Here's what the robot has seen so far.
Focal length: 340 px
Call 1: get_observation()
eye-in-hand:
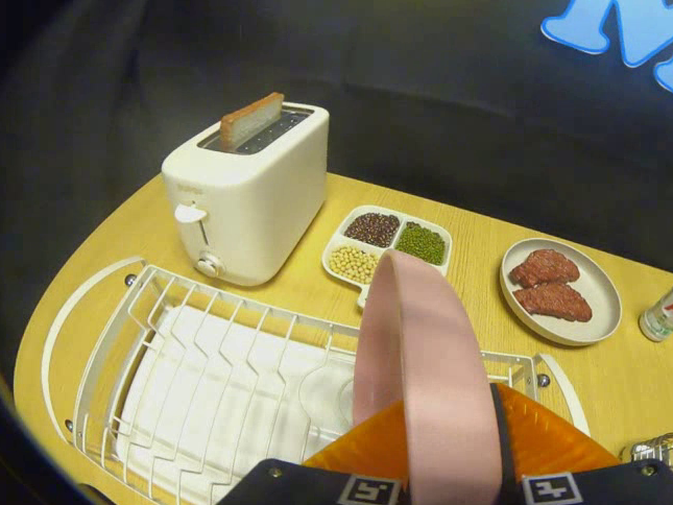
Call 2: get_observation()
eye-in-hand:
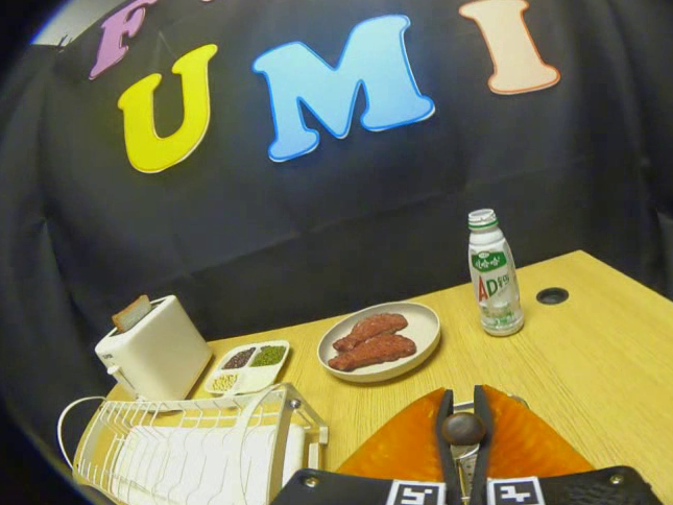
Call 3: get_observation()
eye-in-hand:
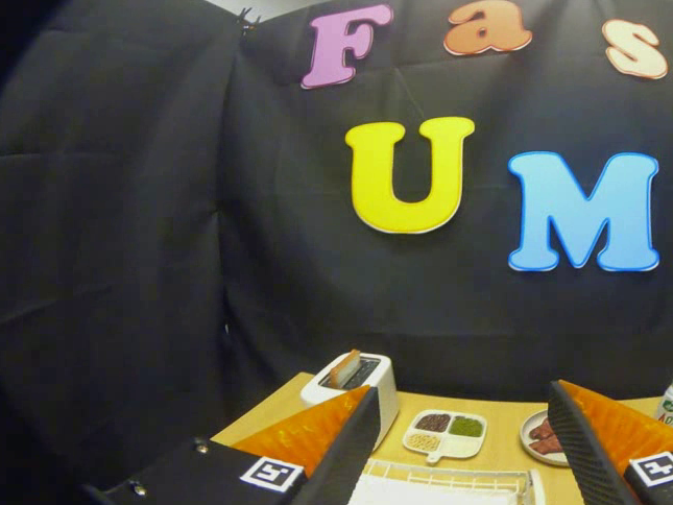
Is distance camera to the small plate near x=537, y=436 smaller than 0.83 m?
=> Yes.
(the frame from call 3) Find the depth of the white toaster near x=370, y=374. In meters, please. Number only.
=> 0.61
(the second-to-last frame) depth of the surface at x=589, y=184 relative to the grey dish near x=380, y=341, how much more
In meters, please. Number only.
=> 0.08
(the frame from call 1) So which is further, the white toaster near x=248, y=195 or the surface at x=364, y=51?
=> surface at x=364, y=51
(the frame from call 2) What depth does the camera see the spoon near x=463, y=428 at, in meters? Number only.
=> 0.09
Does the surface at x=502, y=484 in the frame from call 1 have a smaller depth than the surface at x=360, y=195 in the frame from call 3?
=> Yes.
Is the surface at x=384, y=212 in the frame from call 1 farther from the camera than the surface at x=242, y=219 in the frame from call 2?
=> No.
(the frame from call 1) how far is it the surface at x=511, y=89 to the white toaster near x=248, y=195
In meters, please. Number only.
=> 0.45
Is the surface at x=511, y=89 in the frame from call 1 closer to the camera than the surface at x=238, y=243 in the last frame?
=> Yes.
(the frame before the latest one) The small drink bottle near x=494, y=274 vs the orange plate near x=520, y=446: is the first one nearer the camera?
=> No.
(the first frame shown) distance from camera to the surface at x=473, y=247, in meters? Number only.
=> 0.49
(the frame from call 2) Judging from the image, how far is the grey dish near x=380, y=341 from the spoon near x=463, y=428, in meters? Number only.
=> 0.41
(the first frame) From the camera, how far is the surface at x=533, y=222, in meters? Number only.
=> 0.58
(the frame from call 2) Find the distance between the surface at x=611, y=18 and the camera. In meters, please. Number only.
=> 0.42
